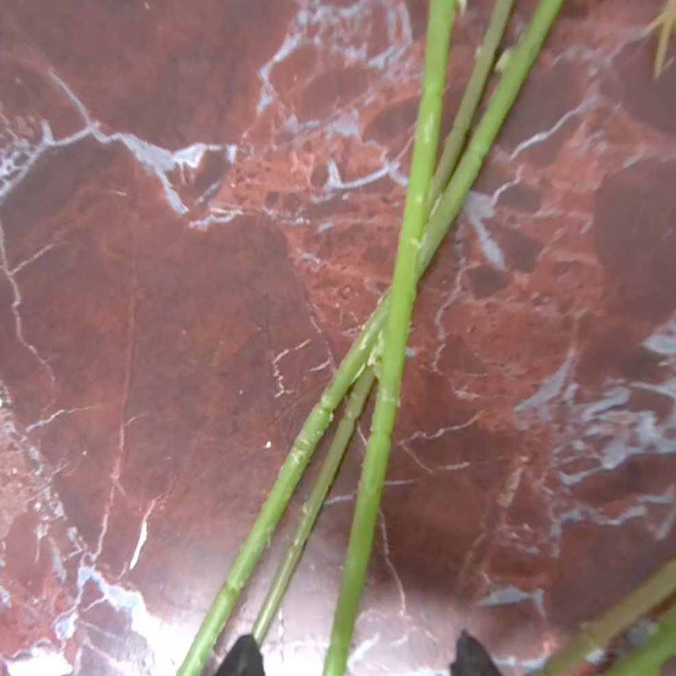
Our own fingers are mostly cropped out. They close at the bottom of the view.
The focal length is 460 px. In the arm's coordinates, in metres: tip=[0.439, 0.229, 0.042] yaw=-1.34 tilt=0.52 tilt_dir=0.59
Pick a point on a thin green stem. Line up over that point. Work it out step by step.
Thin green stem: at (374, 507)
Where the gripper would land: (367, 597)
Gap right in the image ≈ 0.002 m
Gap up in the image ≈ 0.023 m
Image right, in the arm's axes = (cos(yaw), sin(yaw)) = (cos(-1.34), sin(-1.34)) = (0.229, -0.973)
Image up, in the arm's axes = (-sin(yaw), cos(yaw)) = (0.973, 0.229)
Move = gap right × image right + gap up × image up = 0.002 × (0.229, -0.973) + 0.023 × (0.973, 0.229) = (0.023, 0.003) m
Target = tip + move = (0.439, 0.229) + (0.023, 0.003) = (0.462, 0.232) m
Distance to move = √(0.023² + 0.003²) = 0.023 m
Lined up before moving (within 0.02 m)? 0.023 ≥ 0.02, so no
